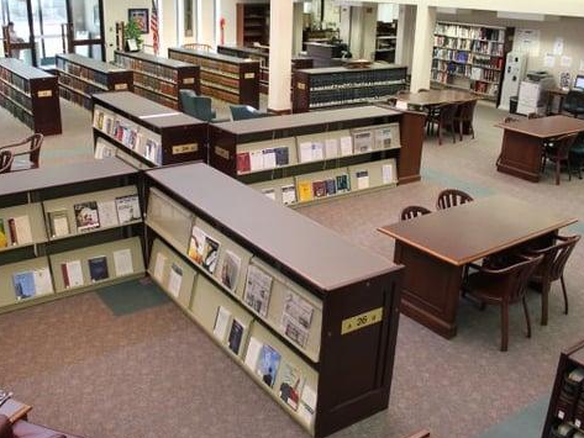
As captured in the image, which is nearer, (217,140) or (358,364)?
(358,364)

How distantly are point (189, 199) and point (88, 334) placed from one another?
1.39 m

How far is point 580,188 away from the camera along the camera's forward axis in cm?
943

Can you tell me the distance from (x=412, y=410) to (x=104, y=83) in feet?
32.8

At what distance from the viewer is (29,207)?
17.4ft

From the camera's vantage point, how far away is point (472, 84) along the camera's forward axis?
16265mm

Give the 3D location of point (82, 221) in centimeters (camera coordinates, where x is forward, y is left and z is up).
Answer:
(551, 185, -2)

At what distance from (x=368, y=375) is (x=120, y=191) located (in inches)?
114

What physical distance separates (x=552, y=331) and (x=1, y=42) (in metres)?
14.9

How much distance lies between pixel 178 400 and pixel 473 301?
9.71 ft

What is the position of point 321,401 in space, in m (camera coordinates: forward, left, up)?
(3.99, -0.19, -1.15)

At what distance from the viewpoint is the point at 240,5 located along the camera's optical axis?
19.3 m

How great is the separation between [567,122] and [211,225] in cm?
732

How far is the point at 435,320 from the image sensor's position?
534 centimetres

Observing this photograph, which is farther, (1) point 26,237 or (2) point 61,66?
(2) point 61,66

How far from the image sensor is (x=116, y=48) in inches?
701

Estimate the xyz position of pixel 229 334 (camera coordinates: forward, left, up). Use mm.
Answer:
(4807, 480, -884)

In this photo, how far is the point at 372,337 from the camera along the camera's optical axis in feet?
13.3

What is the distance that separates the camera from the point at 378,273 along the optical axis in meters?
3.90

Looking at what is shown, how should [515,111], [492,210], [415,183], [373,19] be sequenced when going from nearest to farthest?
[492,210] → [415,183] → [515,111] → [373,19]

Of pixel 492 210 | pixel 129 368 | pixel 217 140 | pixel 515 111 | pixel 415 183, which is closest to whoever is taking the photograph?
pixel 129 368

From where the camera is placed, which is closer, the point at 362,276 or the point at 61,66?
the point at 362,276

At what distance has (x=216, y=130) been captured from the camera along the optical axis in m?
7.47
